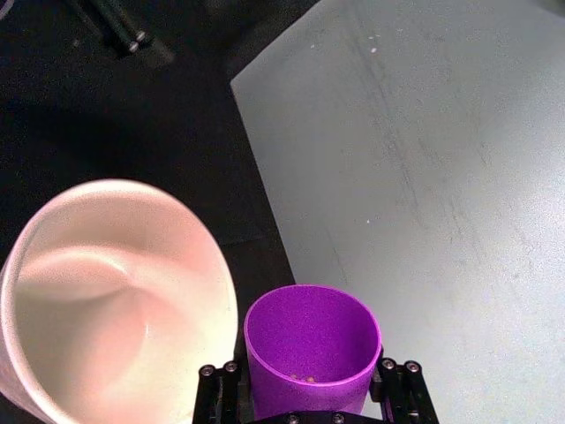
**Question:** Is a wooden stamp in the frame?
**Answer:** no

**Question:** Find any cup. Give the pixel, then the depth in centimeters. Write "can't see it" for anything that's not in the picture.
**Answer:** (312, 340), 15.3cm

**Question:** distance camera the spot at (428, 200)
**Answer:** about 65.9cm

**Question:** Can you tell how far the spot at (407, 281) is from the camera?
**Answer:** about 67.8cm

